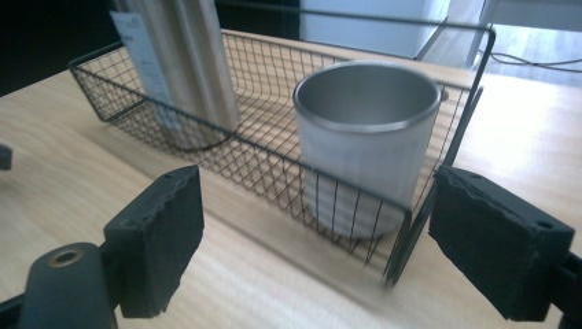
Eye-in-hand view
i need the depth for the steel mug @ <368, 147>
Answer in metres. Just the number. 0.156
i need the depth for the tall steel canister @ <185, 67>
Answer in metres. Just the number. 0.262
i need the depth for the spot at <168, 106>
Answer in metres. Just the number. 0.228
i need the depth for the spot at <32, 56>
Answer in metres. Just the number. 0.844
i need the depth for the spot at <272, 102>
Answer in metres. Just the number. 0.380
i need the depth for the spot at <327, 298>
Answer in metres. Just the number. 0.194
